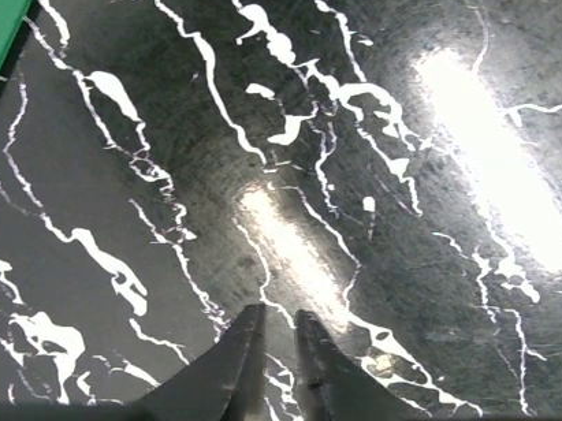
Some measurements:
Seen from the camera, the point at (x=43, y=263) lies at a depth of 26.1 centimeters.
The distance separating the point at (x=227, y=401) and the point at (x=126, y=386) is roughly 22.0 centimeters.
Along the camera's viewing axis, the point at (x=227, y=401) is 7.8 centimeters out.
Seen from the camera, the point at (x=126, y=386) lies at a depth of 27.4 centimeters.
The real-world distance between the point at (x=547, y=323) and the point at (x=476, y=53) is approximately 12.8 centimeters.
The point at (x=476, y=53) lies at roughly 22.1 centimeters from the camera.
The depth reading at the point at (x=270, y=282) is 25.3 centimeters.
